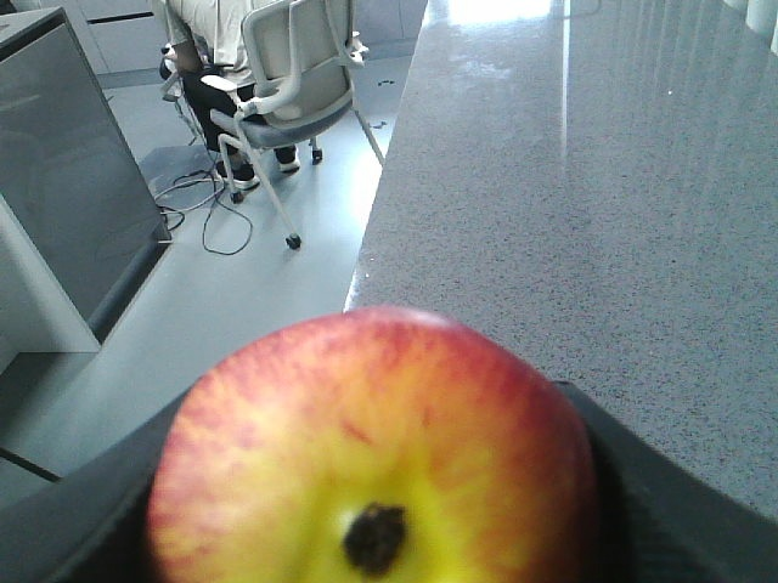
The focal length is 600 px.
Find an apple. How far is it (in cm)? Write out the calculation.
Location: (378, 425)
Endpoints: (165, 445), (590, 445)
Apparent size = 590 - 165 = 425 px
Real size ≈ 6.1 cm
Distance from the camera = focal length × real size / apparent size = 600 × 6.1 / 425 = 8.6 cm
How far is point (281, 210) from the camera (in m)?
2.259
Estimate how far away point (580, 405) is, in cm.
10.1
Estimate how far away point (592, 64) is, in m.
1.130
